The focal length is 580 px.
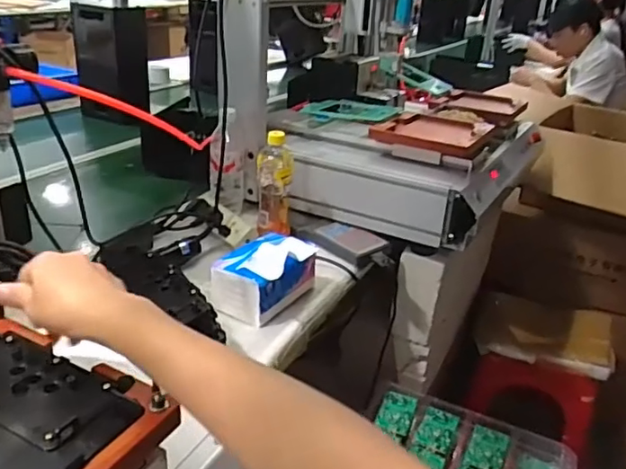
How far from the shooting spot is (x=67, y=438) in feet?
1.268

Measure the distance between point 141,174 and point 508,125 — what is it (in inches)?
34.28

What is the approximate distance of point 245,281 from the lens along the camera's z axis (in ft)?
2.742

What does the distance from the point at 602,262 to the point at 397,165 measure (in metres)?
0.701

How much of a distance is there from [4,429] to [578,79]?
2119 mm

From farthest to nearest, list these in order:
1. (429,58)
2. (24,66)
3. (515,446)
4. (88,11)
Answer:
1. (429,58)
2. (88,11)
3. (515,446)
4. (24,66)

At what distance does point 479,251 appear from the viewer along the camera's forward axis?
1.529 meters

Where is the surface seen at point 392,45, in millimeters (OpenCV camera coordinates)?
(169, -402, 1223)

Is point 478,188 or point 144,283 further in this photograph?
point 478,188

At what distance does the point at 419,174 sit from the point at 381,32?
0.348 meters

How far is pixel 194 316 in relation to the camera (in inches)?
26.53

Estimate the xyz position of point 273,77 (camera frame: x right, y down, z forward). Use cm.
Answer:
(-18.7, -75.2, 275.9)

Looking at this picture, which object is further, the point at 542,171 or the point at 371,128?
the point at 542,171

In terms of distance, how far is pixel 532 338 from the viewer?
4.256 ft

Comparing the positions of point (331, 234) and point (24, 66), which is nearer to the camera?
point (24, 66)

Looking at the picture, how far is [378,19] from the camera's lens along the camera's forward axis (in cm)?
120.4

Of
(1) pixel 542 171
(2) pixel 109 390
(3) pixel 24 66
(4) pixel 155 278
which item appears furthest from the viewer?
(1) pixel 542 171

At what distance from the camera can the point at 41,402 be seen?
0.415 m

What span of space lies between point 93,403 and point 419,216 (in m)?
0.735

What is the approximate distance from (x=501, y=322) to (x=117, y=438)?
114.1 cm

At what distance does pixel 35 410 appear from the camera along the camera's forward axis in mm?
408

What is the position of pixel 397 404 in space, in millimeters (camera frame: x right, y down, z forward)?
(153, 310, 1049)

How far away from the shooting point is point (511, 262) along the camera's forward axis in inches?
58.32
